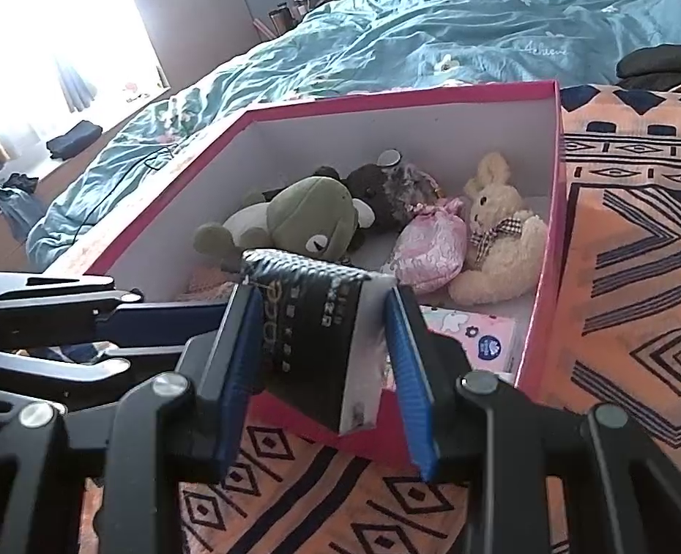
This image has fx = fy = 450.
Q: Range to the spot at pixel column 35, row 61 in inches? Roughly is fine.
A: 70
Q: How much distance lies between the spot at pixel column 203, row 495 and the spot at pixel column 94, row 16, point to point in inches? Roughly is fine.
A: 102
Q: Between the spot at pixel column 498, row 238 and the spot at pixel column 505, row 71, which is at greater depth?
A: spot at pixel column 505, row 71
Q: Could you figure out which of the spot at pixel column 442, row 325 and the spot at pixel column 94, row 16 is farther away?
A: spot at pixel column 94, row 16
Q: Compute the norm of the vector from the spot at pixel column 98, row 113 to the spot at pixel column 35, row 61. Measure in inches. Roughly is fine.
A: 19
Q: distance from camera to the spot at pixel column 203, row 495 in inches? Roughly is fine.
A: 10
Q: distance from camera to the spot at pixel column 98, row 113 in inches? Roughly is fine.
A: 84
